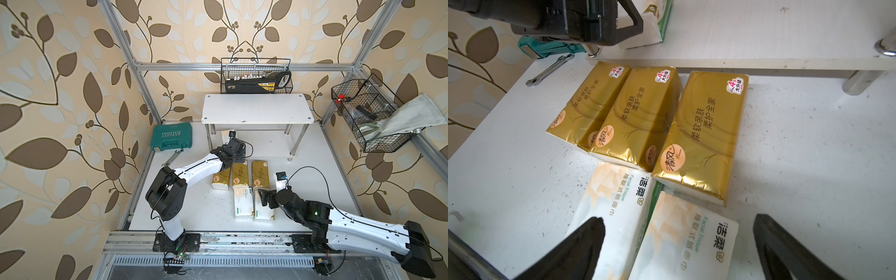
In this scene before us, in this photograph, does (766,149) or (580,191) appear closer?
(766,149)

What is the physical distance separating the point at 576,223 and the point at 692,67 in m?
0.267

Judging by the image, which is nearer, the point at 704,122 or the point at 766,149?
the point at 704,122

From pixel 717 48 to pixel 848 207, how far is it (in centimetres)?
25.8

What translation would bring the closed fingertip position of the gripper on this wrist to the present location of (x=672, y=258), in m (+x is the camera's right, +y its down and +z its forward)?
(-0.004, 0.060, 0.057)

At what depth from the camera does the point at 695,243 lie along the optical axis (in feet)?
0.505

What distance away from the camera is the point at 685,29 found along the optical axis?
29.4 centimetres

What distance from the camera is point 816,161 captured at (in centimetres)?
20.9

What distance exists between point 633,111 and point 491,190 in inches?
14.29

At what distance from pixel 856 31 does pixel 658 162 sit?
0.995 ft

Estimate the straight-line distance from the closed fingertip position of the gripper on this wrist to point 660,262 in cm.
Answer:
8.8

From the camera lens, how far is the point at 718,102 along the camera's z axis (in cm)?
19.6

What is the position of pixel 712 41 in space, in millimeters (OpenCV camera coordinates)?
(61, -148, 261)

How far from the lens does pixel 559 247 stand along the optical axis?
70mm

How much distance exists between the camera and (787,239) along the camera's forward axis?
0.073 m

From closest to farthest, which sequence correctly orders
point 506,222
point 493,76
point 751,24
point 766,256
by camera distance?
1. point 766,256
2. point 751,24
3. point 506,222
4. point 493,76

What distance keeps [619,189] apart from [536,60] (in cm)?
59.6

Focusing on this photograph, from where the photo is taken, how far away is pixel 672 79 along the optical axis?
9.41 inches

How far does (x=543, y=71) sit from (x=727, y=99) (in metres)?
0.579

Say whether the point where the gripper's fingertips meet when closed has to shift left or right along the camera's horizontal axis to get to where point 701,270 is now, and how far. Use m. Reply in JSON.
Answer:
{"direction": "right", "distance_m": 0.023}

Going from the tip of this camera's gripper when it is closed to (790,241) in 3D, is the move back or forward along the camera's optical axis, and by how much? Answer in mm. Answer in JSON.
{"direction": "back", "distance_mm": 24}

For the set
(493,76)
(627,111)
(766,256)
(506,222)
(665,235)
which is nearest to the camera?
(766,256)

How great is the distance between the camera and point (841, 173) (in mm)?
197

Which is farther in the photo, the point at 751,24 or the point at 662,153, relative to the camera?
the point at 751,24

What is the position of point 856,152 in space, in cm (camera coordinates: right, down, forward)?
(23.6, 1.9, 20.3)

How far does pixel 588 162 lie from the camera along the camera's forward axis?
0.296 metres

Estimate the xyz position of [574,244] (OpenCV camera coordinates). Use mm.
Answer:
(-48, 48, 74)
